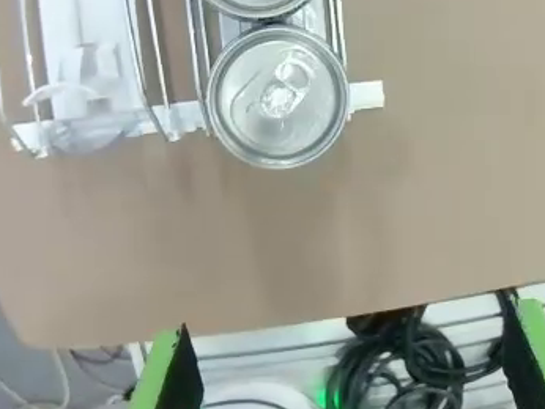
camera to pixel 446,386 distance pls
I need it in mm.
The camera is 557 mm from pixel 446,386.
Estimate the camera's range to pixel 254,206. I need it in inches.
15.1 in from the camera.
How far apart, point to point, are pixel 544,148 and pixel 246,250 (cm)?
The distance is about 22.1 cm.
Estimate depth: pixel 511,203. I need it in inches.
Approximately 15.1 in.
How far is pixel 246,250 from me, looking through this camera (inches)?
That's 15.6 in.
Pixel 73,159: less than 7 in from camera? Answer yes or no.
No
